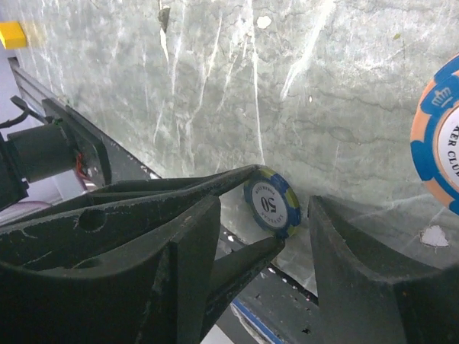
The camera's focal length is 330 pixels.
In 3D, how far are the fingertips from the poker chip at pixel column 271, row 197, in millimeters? 23mm
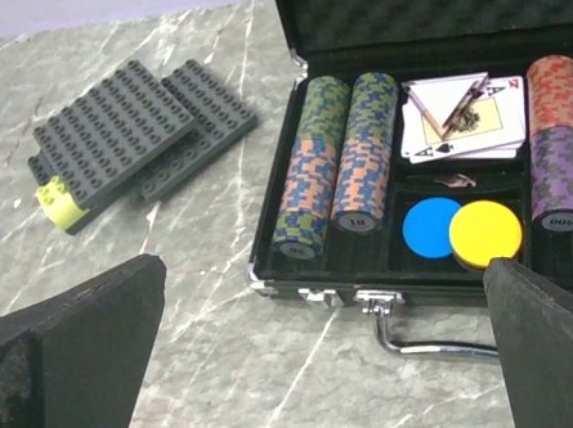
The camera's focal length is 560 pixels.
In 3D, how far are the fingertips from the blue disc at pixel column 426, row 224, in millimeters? 280mm
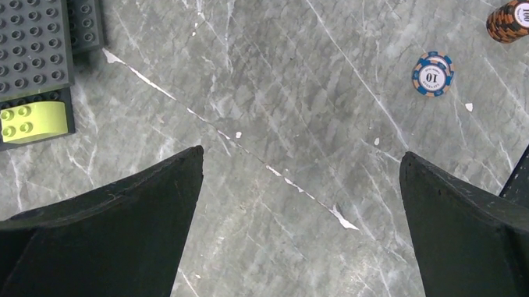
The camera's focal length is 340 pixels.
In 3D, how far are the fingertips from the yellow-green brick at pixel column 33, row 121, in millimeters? 309mm
